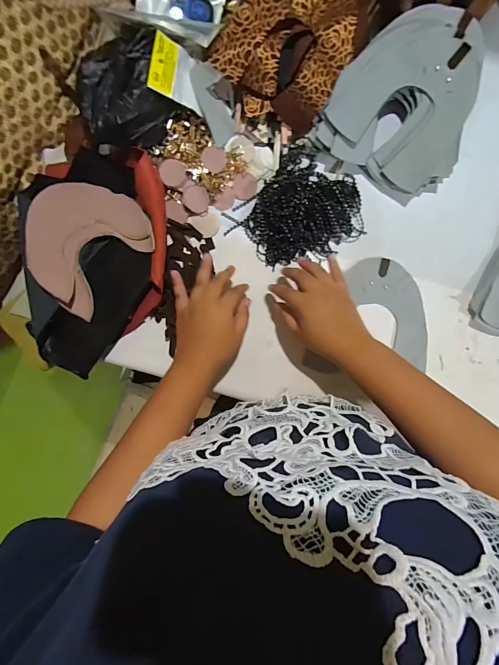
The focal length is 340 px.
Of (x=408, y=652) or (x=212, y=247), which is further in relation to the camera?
(x=212, y=247)

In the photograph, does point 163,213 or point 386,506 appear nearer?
point 386,506

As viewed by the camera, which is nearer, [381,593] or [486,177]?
[381,593]

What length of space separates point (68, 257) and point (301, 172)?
33.8cm

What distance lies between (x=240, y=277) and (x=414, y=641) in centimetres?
40.2

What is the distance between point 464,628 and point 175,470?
0.156 m

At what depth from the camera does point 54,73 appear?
0.482 meters

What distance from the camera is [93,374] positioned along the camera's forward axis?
927 mm

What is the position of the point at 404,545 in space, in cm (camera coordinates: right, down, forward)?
(7.1, 9.8, 15.6)

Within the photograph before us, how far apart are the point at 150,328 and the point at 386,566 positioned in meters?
0.393

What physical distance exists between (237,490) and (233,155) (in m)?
0.428

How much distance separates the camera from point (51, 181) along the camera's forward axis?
49.2 cm

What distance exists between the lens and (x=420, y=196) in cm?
46.2

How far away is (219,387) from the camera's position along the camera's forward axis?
0.458 metres

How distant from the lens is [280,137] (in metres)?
0.464

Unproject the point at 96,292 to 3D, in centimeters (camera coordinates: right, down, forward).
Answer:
(-20.3, -5.3, 45.1)

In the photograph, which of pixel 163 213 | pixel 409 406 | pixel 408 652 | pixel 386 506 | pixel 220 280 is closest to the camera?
pixel 408 652

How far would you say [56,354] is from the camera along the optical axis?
46.5 cm

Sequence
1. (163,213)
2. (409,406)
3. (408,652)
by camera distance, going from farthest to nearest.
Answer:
(163,213) > (409,406) > (408,652)

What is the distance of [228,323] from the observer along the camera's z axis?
393 millimetres

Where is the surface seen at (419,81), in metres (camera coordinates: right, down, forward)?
(0.214, -0.316, 0.427)

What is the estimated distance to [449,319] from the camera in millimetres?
449

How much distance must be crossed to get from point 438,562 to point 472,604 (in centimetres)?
1.7
